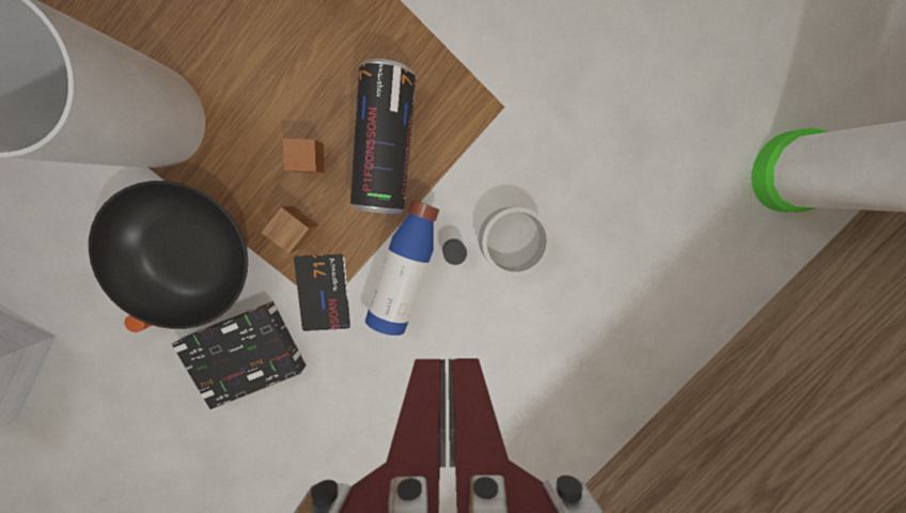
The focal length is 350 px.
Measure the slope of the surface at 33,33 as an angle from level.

89°

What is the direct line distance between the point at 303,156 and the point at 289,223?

7 centimetres

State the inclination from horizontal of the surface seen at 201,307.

43°

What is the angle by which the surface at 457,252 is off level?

0°

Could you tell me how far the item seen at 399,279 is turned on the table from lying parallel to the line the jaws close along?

70°

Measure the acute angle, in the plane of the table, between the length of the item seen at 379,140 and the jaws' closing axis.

83°

